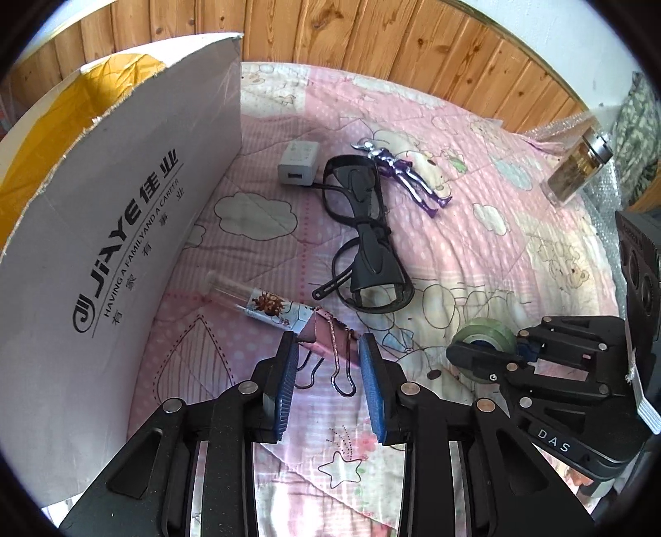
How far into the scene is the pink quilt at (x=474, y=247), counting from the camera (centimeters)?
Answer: 22.2cm
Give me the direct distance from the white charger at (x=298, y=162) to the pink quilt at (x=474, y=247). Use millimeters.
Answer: 184mm
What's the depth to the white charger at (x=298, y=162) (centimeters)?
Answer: 19.4cm
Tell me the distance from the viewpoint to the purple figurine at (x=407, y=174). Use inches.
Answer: 9.2in
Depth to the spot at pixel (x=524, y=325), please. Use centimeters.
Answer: 19.6cm
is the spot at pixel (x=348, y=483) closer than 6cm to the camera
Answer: No
